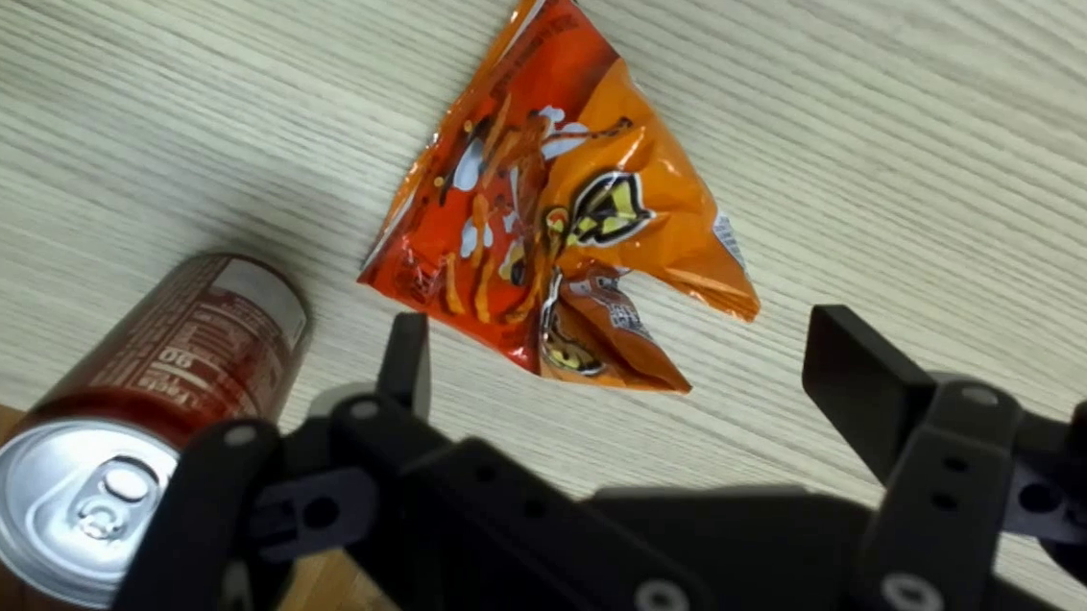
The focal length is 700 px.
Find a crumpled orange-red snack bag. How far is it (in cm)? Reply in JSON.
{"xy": [491, 237], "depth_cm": 21.0}
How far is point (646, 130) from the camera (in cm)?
19.1
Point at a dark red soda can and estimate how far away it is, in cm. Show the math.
Location: (193, 341)
Edge pixels: (10, 570), (281, 273)
Span in the image = √((281 - 10)² + (570 - 273)²) = 402 px
Physical span ≈ 11.2 cm
Depth = focal length · physical span / span in the image = 700 · 11.2 / 402 = 19.5 cm
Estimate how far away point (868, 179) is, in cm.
24.8
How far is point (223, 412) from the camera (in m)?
0.18
